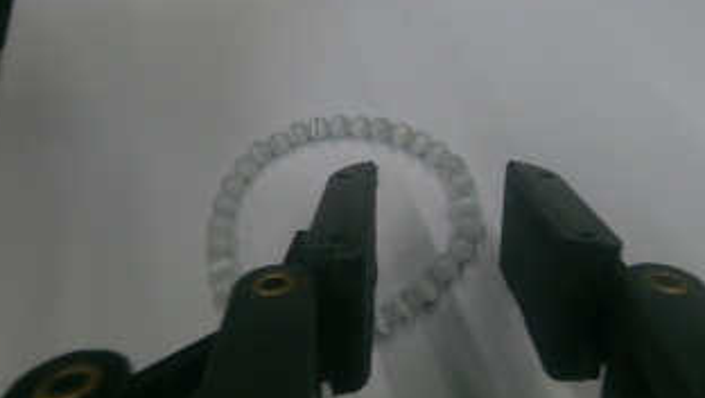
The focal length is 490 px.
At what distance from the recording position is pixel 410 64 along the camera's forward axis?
0.488 ft

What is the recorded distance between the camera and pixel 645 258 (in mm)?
107

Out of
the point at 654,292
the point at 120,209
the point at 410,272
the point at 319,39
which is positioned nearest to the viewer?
the point at 654,292

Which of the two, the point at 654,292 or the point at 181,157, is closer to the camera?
the point at 654,292

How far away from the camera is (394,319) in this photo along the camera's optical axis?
4.30 inches

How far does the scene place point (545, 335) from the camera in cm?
7.7

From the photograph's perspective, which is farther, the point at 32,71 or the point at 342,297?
the point at 32,71

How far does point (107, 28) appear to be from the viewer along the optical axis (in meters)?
0.179

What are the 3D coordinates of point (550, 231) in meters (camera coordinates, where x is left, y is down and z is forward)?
(-0.030, 0.005, 0.073)

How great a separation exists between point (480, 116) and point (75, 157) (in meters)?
0.118

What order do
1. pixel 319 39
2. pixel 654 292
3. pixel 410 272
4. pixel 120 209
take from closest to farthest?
1. pixel 654 292
2. pixel 410 272
3. pixel 120 209
4. pixel 319 39

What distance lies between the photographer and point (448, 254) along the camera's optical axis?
11.4cm

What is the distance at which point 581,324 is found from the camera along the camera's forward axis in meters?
0.072

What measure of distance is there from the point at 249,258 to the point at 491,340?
0.060m

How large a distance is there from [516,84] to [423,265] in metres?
0.062

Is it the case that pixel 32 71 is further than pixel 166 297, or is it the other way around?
pixel 32 71

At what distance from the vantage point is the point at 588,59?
0.139m

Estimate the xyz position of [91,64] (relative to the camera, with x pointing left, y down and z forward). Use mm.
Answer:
(88, -46, 170)

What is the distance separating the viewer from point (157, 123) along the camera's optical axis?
0.152m

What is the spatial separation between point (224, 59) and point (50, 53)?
0.217ft

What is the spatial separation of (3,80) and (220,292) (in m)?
0.120

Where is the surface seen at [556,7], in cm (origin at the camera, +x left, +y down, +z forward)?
(-6.7, -6.2, 15.2)

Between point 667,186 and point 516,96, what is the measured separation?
4.6cm
